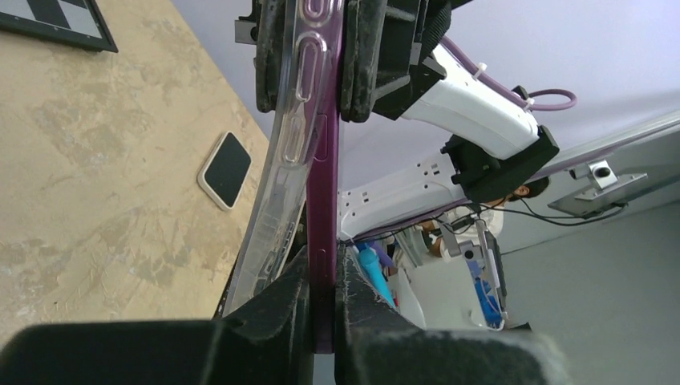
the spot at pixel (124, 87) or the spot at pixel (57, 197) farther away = the spot at pixel (124, 87)
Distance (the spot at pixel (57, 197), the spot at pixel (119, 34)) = 27.1 centimeters
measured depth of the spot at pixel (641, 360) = 222.9 centimeters
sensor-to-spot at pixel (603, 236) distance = 288.8 centimeters
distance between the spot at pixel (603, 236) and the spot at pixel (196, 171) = 340.3 centimeters
